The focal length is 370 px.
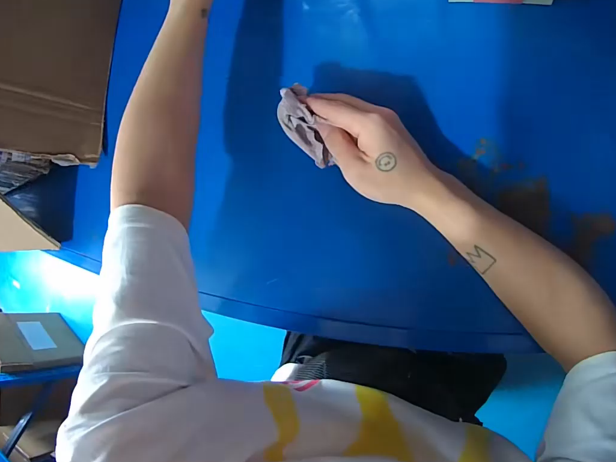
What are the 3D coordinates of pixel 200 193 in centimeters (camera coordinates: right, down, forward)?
(-12.5, -4.2, 42.0)

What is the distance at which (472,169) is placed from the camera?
32.6cm

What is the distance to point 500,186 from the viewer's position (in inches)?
12.42

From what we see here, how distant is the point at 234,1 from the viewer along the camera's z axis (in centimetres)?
42.3

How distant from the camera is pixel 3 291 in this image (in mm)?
1906

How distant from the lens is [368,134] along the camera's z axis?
288 mm

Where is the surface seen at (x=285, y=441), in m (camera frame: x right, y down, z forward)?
(-0.018, 0.158, 0.244)

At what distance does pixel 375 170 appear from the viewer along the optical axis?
0.291m

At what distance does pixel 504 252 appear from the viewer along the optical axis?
265mm

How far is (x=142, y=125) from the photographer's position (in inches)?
10.29

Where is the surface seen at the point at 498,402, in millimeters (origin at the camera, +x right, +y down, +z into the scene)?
(320, 314, 534)

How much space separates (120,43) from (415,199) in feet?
1.720

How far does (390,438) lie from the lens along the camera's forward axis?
0.316 meters
